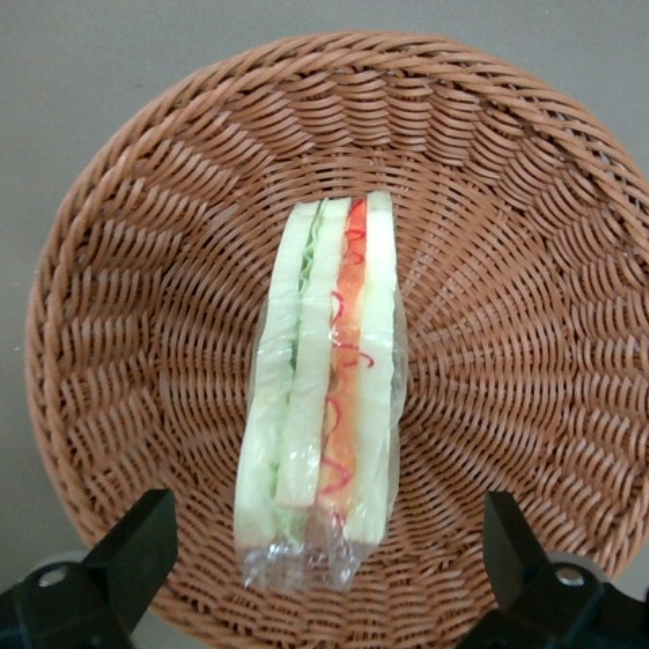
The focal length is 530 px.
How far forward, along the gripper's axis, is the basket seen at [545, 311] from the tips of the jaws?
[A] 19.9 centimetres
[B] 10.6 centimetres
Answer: B
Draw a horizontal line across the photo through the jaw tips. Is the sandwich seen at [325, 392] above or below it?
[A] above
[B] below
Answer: A
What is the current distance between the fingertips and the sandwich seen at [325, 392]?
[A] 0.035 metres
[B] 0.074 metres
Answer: A
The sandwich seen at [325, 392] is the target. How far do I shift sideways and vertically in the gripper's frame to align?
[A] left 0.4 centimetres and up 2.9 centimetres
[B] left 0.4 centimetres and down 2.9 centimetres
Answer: A
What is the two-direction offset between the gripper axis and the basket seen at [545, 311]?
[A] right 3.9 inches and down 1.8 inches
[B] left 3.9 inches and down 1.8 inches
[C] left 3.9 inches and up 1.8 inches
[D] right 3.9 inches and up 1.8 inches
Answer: D
